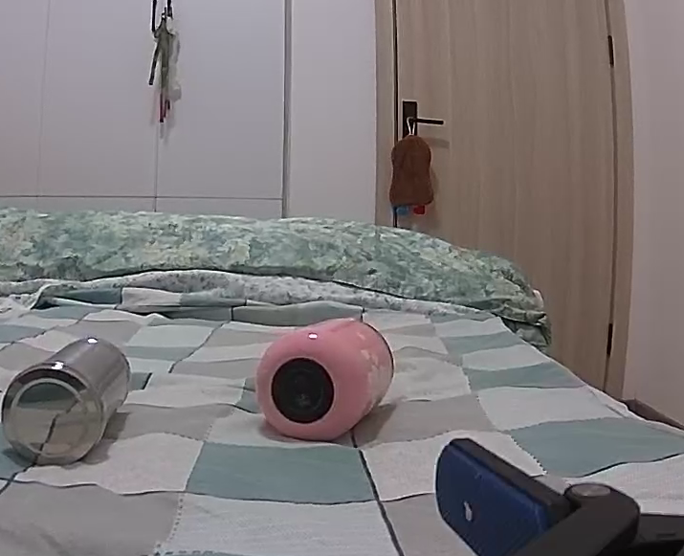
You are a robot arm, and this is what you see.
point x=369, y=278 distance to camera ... 114 cm
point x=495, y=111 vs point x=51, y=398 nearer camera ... point x=51, y=398
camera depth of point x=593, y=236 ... 236 cm
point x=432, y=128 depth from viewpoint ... 232 cm
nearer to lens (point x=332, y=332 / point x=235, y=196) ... point x=332, y=332
